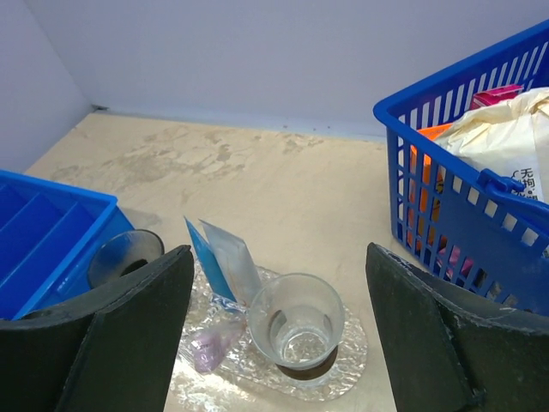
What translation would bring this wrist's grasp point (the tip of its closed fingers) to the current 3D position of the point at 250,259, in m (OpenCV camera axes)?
(-0.026, 0.024, 0.142)

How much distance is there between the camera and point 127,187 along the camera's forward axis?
1.959 ft

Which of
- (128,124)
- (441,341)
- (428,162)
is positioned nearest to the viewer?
(441,341)

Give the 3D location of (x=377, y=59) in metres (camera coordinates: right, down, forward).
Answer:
(0.148, -0.234, 0.517)

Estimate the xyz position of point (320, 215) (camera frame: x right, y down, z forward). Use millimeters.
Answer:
(57, 6, 496)

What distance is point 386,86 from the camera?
0.544 metres

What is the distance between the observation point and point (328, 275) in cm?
43.3

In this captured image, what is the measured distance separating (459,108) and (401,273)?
1.116ft

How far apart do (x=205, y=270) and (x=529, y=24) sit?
0.497 m

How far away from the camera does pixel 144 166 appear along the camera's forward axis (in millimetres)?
627

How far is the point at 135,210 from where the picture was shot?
21.93 inches

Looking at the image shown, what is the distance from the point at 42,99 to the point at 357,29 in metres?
0.670

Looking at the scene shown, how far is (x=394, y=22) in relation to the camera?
0.472 meters

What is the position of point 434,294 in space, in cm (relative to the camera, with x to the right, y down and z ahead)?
(4.0, 2.2, 8.8)

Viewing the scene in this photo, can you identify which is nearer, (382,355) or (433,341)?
(433,341)

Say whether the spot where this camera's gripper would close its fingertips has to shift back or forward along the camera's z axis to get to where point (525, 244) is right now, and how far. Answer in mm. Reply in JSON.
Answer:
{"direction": "forward", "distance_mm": 97}

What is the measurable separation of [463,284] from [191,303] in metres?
0.323

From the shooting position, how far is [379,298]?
0.420ft

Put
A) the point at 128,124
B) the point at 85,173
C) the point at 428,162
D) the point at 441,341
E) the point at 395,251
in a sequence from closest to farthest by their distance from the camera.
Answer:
the point at 441,341 < the point at 428,162 < the point at 395,251 < the point at 85,173 < the point at 128,124

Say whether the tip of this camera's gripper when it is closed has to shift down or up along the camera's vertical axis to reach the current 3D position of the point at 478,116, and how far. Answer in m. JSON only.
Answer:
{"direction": "up", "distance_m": 0.093}

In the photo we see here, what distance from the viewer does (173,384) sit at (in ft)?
1.225

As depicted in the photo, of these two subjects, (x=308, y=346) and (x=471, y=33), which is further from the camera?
(x=471, y=33)

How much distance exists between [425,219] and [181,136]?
50.2cm

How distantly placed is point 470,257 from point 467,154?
0.118 metres

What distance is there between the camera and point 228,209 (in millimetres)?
530

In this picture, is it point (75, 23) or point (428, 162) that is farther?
point (75, 23)

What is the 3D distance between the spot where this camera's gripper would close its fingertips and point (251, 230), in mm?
350
